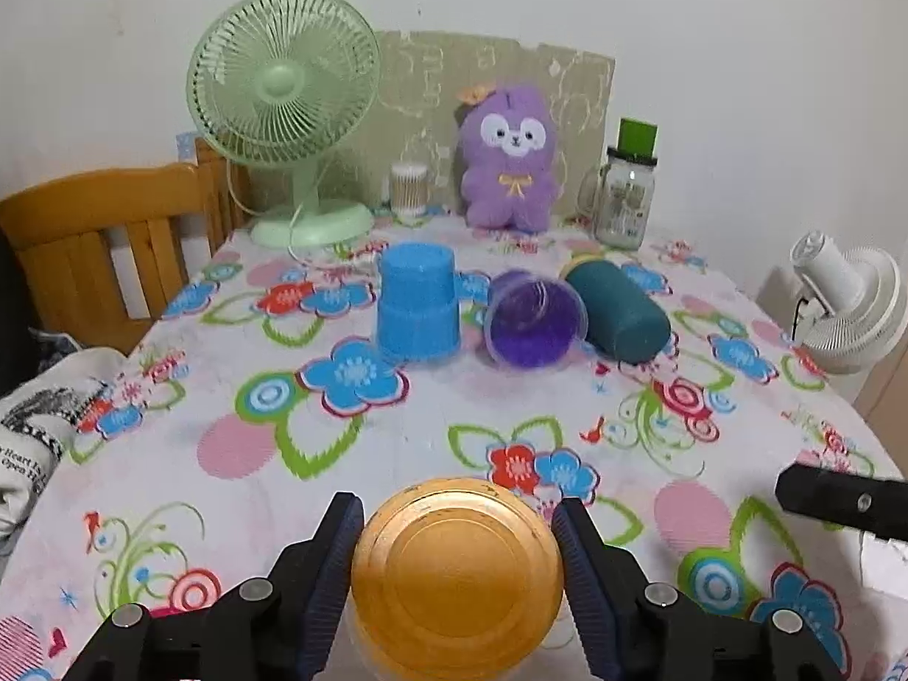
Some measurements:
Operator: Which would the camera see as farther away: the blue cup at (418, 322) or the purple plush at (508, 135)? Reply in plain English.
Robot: Comparing the blue cup at (418, 322) with the purple plush at (508, 135), the object at greater depth is the purple plush.
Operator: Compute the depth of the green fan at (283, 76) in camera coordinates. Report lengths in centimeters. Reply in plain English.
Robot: The camera sees the green fan at (283, 76) at a depth of 36.2 cm.
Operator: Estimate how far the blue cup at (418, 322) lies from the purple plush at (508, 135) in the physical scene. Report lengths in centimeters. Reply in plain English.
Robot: A string stretched from the purple plush at (508, 135) to the blue cup at (418, 322) would measure 38.8 cm.
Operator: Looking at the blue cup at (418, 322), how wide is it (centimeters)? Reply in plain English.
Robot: A grasp on the blue cup at (418, 322) requires a jaw opening of about 5.9 cm.
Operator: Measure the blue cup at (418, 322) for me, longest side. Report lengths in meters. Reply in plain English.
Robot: The longest measurement of the blue cup at (418, 322) is around 0.089 m.
